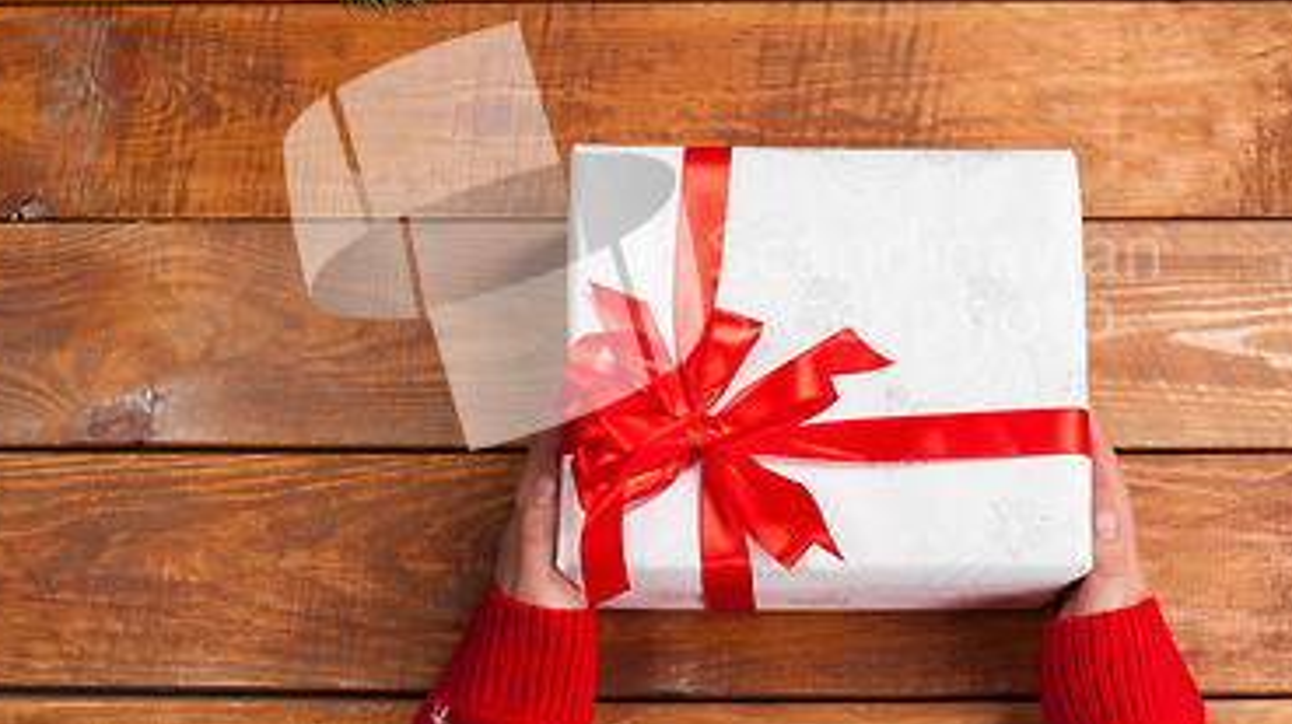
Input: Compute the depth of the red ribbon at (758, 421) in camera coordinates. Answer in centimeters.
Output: 78.9 cm or so.
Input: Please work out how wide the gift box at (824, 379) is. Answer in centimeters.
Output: About 27.3 cm across.
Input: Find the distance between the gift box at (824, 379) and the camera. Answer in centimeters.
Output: Depth: 78.4 cm.
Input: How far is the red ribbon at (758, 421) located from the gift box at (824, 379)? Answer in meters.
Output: About 0.041 m.
